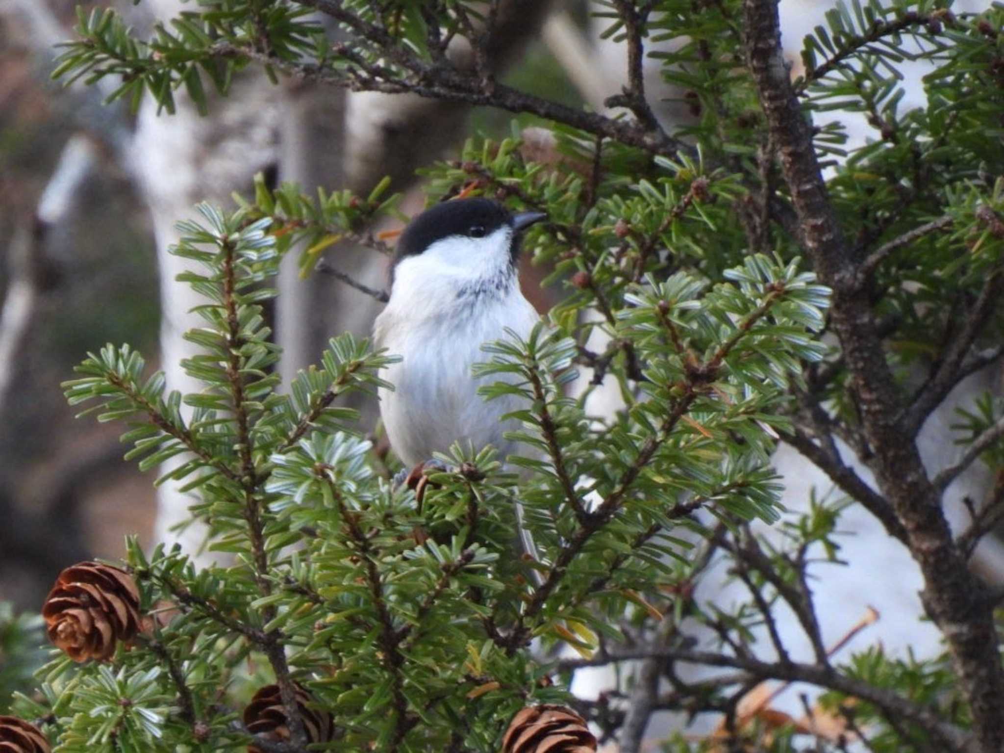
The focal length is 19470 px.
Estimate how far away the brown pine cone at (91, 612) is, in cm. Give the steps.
Edges: (90, 562), (90, 661)
Actual size ≈ 2.0 cm
Apparent size = 661 - 562 = 99 px
Depth = focal length · actual size / apparent size = 19470 · 2.0 / 99 = 393.3 cm
